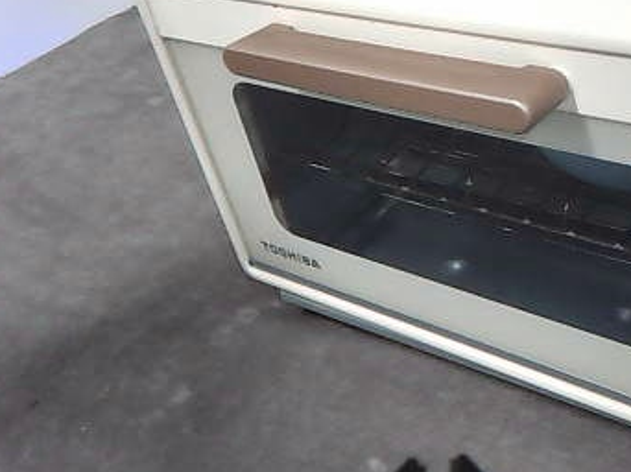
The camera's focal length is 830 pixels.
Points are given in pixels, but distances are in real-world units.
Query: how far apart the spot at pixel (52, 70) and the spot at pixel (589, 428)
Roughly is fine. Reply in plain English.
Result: The spot at pixel (52, 70) and the spot at pixel (589, 428) are 68 centimeters apart.
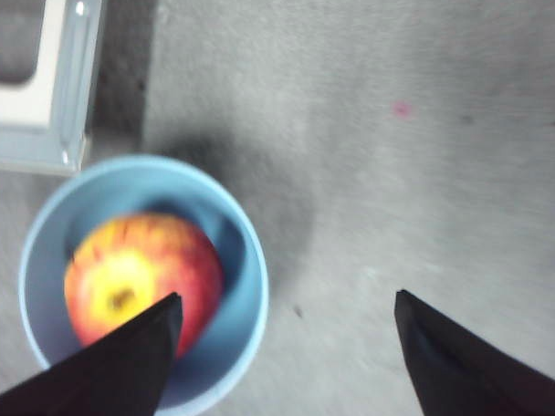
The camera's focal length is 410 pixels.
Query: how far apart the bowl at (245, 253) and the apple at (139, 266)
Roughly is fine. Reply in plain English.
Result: The bowl at (245, 253) and the apple at (139, 266) are 6 centimeters apart.
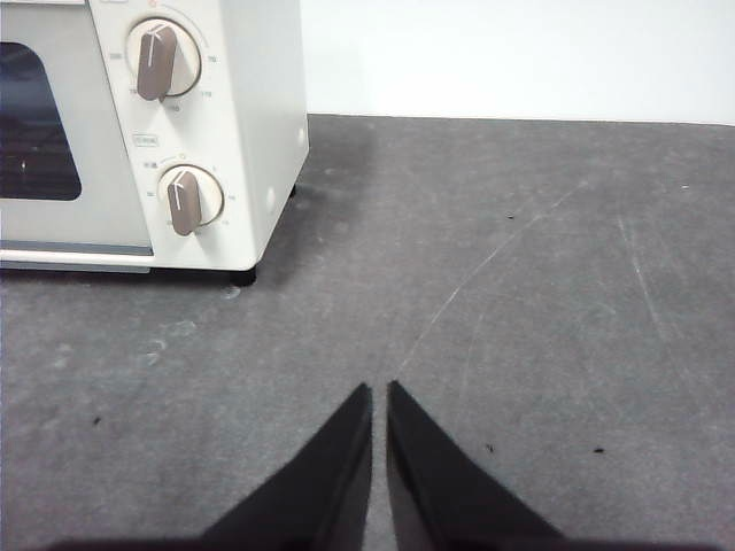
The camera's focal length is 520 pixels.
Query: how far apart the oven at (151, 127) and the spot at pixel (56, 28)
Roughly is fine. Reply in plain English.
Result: The oven at (151, 127) and the spot at pixel (56, 28) are 6 centimeters apart.
